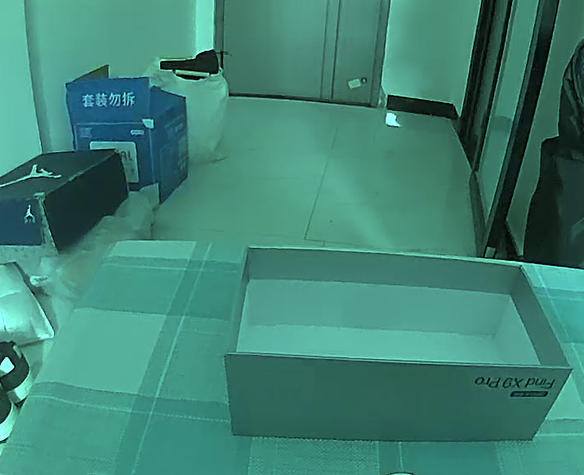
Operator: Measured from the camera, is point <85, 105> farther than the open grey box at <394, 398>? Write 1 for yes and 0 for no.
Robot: 1
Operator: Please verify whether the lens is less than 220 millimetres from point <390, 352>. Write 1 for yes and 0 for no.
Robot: 0
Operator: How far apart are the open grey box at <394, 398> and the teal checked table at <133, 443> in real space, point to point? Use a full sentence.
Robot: The Euclidean distance from the open grey box at <394, 398> to the teal checked table at <133, 443> measures 146 millimetres.
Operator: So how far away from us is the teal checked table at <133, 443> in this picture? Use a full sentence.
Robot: Along the camera's viewing axis, the teal checked table at <133, 443> is 253 millimetres out.
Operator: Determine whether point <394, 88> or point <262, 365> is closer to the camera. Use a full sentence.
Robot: Looking at point <394, 88> and point <262, 365>, the camera sits closer to point <262, 365>.
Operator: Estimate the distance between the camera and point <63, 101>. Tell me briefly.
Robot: Point <63, 101> lies at roughly 1366 millimetres from the camera.
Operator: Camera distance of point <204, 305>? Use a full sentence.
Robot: Seen from the camera, point <204, 305> lies at a depth of 361 millimetres.
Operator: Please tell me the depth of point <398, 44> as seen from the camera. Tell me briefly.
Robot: The depth of point <398, 44> is 2331 millimetres.
